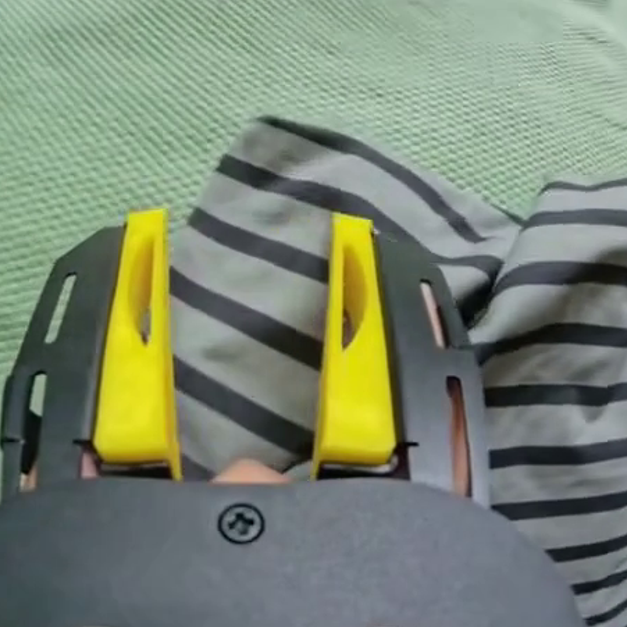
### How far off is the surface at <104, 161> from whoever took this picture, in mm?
191 millimetres

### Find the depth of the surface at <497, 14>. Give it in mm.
265 millimetres

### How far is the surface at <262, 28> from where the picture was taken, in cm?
21.7 centimetres

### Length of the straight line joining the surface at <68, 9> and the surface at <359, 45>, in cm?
22.6 centimetres

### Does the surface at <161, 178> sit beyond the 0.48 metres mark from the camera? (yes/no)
no

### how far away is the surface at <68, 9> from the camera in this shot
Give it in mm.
192 millimetres

